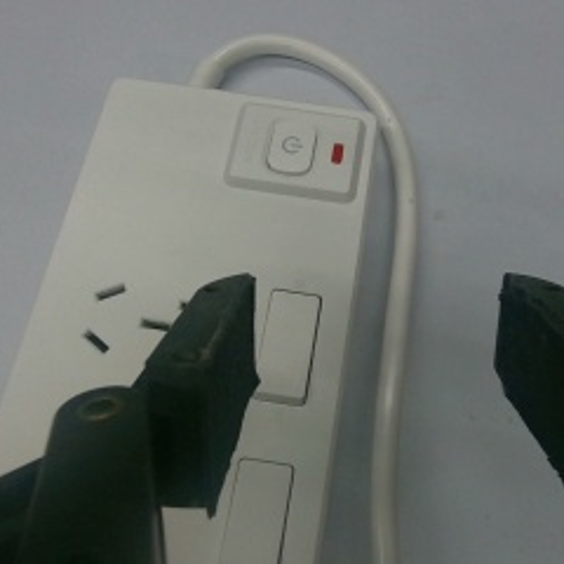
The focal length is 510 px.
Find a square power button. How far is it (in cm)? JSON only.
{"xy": [297, 146], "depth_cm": 14.9}
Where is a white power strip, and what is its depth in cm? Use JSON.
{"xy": [222, 193], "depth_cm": 14.6}
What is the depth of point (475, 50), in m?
0.195
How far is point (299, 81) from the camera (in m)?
0.187
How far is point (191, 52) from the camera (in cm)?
19.1
